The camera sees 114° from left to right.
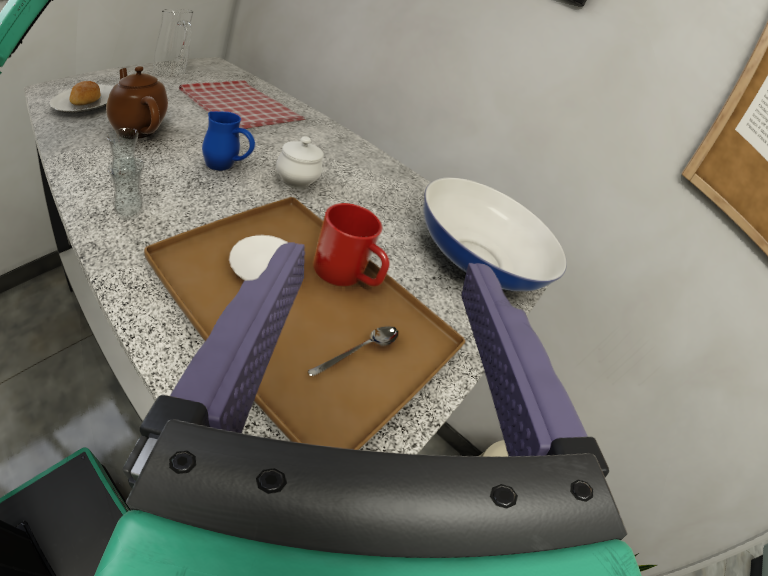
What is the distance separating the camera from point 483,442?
1289 millimetres

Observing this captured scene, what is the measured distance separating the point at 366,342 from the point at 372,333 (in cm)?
2.5

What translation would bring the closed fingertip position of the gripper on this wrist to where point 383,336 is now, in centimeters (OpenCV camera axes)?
(-0.1, 7.1, 33.8)

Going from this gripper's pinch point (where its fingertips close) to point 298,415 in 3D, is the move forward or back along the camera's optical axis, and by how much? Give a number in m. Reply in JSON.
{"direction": "forward", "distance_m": 0.221}

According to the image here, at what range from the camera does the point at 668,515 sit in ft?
2.910

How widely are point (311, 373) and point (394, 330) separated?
0.441 ft

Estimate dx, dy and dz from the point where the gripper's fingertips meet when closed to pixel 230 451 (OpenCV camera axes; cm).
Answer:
(-2.6, 3.4, -11.2)

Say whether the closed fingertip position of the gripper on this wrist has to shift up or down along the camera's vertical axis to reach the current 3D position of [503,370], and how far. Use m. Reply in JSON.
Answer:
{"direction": "down", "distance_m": 0.032}

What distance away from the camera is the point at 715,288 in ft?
2.136

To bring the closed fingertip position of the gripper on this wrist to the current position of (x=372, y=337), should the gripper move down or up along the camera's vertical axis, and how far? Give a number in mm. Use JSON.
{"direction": "down", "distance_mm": 71}

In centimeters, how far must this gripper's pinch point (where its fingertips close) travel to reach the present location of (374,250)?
34.0

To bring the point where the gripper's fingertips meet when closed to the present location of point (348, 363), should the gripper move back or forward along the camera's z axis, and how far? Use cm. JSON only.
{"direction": "forward", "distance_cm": 29.2}

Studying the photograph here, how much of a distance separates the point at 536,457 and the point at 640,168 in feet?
2.827

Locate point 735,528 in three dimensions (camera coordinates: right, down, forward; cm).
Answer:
(116.5, 79.7, 72.0)

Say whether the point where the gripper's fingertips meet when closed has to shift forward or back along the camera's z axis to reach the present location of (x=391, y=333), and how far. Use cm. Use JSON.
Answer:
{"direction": "forward", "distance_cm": 34.3}

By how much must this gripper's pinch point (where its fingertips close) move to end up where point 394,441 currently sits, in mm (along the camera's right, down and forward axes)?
(11, 178, 240)

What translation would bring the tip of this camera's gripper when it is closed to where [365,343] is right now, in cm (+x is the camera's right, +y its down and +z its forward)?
(-2.3, 7.6, 30.5)

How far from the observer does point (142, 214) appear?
52.0 centimetres

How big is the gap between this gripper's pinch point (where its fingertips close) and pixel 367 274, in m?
0.420

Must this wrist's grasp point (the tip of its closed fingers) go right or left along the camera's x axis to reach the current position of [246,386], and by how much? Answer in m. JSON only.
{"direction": "left", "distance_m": 0.036}
